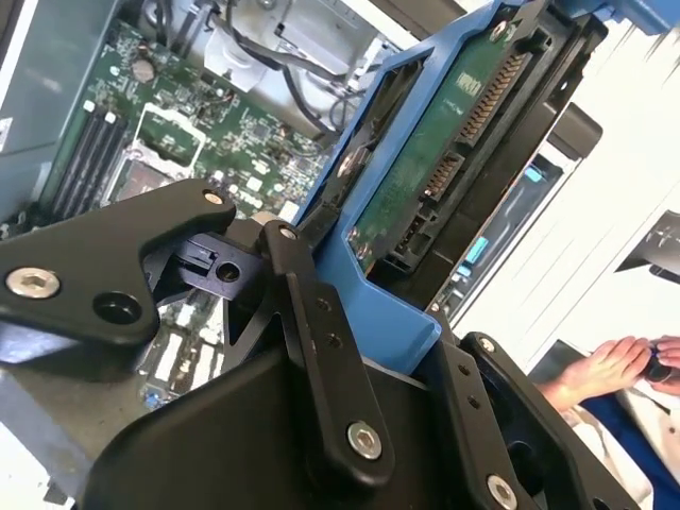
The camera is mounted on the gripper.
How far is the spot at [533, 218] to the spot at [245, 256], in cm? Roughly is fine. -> ~34cm
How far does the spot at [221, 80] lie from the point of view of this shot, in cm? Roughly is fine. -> ~44cm
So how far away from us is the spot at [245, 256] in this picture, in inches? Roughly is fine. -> ~4in
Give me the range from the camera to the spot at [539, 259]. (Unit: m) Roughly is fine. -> ~0.62m
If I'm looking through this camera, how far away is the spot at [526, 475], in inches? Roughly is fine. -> ~4in
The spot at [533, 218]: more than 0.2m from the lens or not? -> Yes
